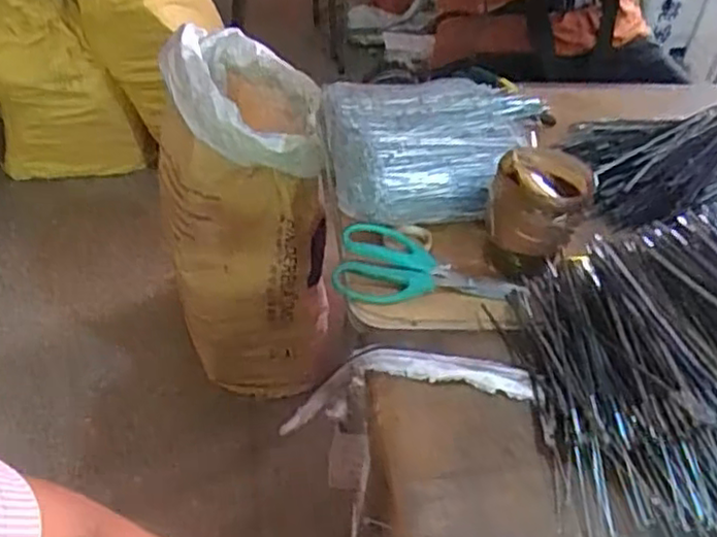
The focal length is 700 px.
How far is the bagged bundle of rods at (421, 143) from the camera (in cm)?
76.0
